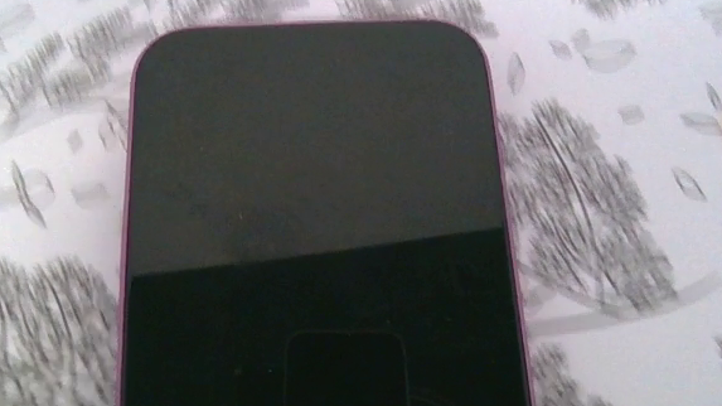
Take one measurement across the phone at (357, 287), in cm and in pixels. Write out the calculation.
True size ≈ 6.7 cm
Edge pixels: (125, 287), (513, 287)
Apparent size = 513 - 125 = 388 px
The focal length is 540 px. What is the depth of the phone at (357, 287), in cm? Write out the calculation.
Depth = focal length × true size / apparent size = 540 × 6.7 / 388 = 9.3 cm
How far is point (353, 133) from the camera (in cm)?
9.9
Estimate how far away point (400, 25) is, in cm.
10.4
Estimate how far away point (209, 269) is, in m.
0.093
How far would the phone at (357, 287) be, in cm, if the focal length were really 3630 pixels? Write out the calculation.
Depth = focal length × true size / apparent size = 3630 × 6.7 / 388 = 62.7 cm
